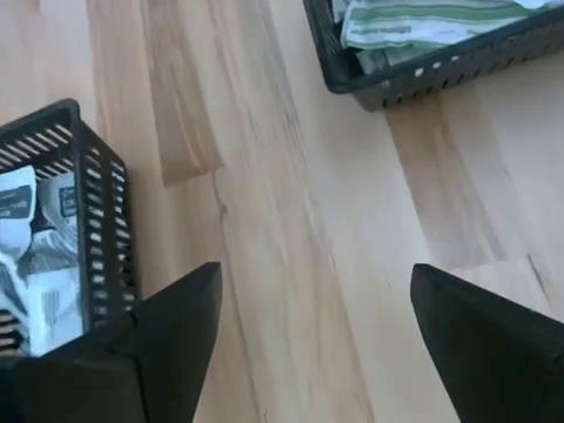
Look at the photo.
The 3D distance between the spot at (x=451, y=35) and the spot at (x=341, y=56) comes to 49 mm.
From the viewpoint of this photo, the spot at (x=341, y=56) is 169 mm away.
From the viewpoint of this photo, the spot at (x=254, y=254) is 200 mm away.
